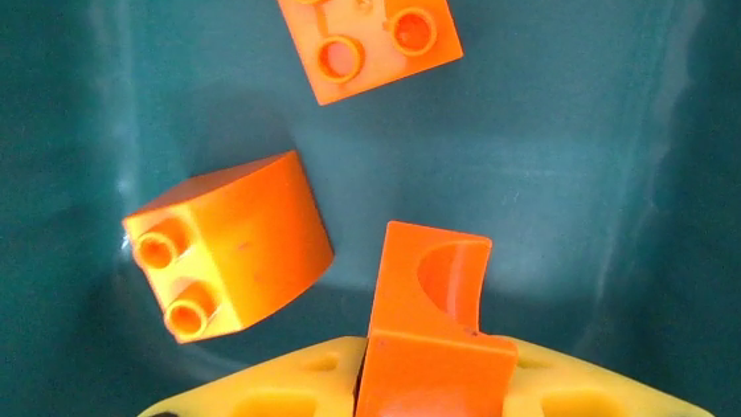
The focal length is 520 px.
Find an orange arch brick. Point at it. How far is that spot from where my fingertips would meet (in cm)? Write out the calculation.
Where the fingertips would meet: at (423, 359), depth ≈ 9.4 cm
Orange arch brick: at (437, 376), depth ≈ 6.4 cm
Ahead = object depth − fingertip depth = 6.4 − 9.4 = -3.0 cm
Right of the fingertips ≈ 0.1 cm
Down from the fingertips ≈ -0.9 cm
Straight-line distance = √(ahead² + right² + down²) = √((-3.0)² + 0.1² + (-0.9)²) = 3.1 cm
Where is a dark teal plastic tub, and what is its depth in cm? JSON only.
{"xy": [637, 125], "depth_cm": 12.3}
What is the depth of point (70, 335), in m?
0.13
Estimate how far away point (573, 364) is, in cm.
7.7
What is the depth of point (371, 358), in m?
0.06
